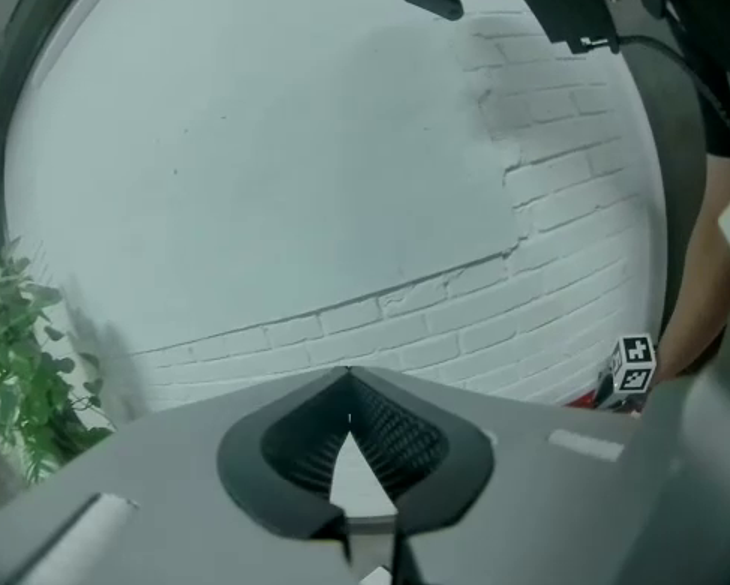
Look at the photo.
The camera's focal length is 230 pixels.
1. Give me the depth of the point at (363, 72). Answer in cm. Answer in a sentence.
In camera coordinates, the point at (363, 72) has a depth of 25.2 cm.
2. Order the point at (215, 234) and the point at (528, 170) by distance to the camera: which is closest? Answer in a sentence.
Of the point at (528, 170) and the point at (215, 234), the one nearer the lens is the point at (528, 170).
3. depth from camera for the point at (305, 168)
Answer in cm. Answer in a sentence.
From the viewpoint of this photo, the point at (305, 168) is 31.0 cm away.
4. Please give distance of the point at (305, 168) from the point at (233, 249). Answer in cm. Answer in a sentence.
The 3D distance between the point at (305, 168) and the point at (233, 249) comes to 19.1 cm.
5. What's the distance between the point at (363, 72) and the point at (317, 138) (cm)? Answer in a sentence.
The distance from the point at (363, 72) to the point at (317, 138) is 13.1 cm.
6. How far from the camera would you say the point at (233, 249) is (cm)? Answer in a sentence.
Seen from the camera, the point at (233, 249) lies at a depth of 36.1 cm.
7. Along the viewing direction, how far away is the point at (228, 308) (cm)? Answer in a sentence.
In camera coordinates, the point at (228, 308) has a depth of 40.1 cm.
